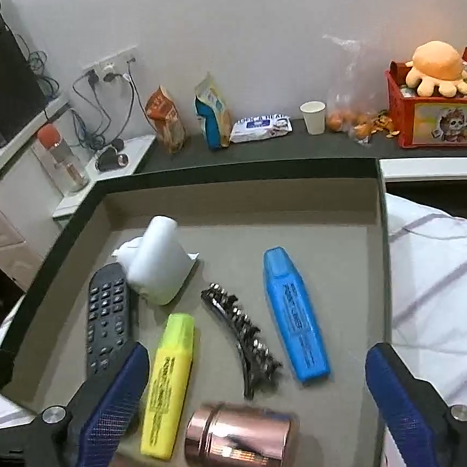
[request] If you cut out the yellow highlighter @ (170, 387) and the black hair clip and pasted them in a row reversing their left-to-right order, which would be leftmost, the black hair clip or the yellow highlighter @ (170, 387)?
(A) the yellow highlighter
(B) the black hair clip
[reply] B
[request] From the camera's angle, does the black hair clip head right if it's pushed away from the yellow highlighter @ (170, 387)?
(A) no
(B) yes
[reply] B
